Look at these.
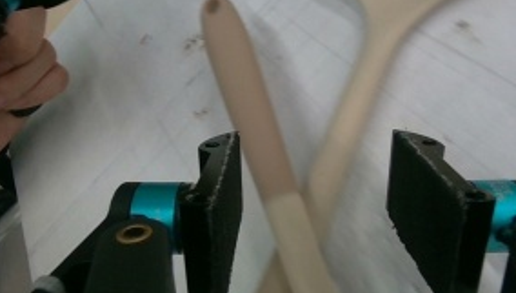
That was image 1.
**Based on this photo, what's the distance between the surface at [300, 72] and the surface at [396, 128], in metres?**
0.060 m

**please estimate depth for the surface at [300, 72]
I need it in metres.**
0.198 m

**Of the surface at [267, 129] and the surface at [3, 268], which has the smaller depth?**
The surface at [267, 129]

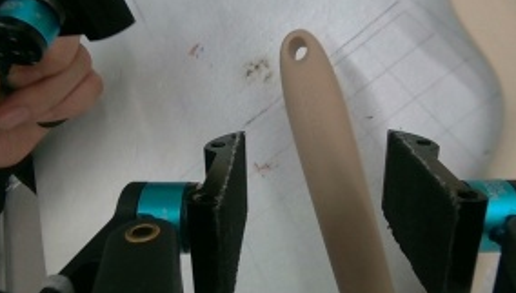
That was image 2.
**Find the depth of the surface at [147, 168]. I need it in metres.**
0.226 m

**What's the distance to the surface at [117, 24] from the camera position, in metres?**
0.123 m

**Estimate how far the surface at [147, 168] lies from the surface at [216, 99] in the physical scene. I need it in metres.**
0.055 m

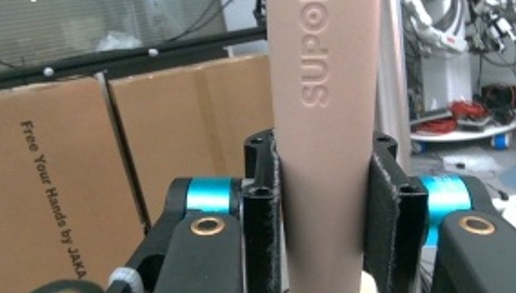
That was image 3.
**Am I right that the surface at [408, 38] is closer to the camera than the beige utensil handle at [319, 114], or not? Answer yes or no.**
No

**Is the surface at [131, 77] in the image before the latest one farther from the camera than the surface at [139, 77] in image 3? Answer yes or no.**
No

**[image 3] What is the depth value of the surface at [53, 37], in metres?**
2.366 m

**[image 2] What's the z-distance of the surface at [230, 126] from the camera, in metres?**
0.206 m

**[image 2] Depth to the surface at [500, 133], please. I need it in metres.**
0.130 m

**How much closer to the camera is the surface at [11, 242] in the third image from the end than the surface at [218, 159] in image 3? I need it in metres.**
0.527 m

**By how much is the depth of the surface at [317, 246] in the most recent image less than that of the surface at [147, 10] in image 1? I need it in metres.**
0.206 m

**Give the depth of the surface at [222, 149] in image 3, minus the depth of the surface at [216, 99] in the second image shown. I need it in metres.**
1.687 m

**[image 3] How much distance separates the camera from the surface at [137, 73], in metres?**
1.908 m

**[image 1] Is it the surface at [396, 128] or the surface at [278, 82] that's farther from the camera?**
The surface at [278, 82]

